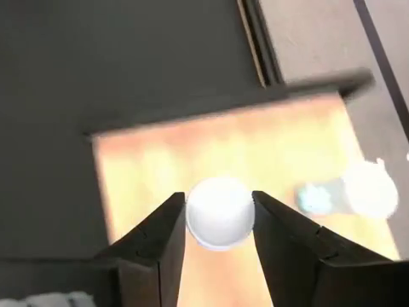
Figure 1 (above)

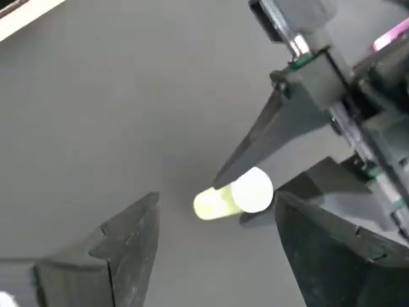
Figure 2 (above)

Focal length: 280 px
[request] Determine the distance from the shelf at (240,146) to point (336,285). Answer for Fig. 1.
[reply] 15.5 cm.
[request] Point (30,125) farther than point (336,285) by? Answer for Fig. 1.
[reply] 27.0 cm.
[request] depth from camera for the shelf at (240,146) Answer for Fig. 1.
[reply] 20.6 cm.
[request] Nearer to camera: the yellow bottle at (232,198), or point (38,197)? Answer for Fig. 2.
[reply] The yellow bottle at (232,198).
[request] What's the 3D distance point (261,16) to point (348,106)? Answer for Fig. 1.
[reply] 124.6 cm.
